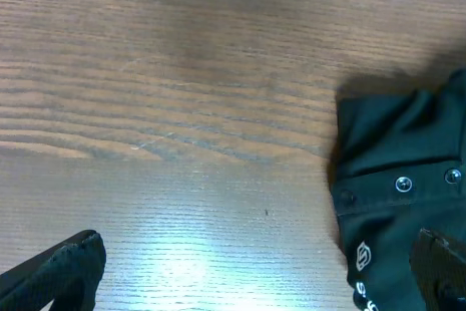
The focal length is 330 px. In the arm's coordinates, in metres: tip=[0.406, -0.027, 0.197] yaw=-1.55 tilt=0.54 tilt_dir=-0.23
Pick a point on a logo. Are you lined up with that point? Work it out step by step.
Logo: at (364, 255)
Spot straight below the gripper: (223, 182)
Gap right in the image ≈ 0.117 m
Gap up in the image ≈ -0.058 m
Image right, in the arm's axes = (cos(yaw), sin(yaw)) = (cos(-1.55), sin(-1.55)) = (0.021, -1.000)
Image up, in the arm's axes = (-sin(yaw), cos(yaw)) = (1.000, 0.021)
Move = gap right × image right + gap up × image up = 0.117 × (0.021, -1.000) + (-0.058) × (1.000, 0.021) = (-0.056, -0.118) m
Goal = tip + move = (0.406, -0.027) + (-0.056, -0.118) = (0.350, -0.145) m
Length of the move = √((-0.056)² + (-0.118)²) = 0.131 m
Lined up (within 0.02 m)? 0.131 ≥ 0.02, so no
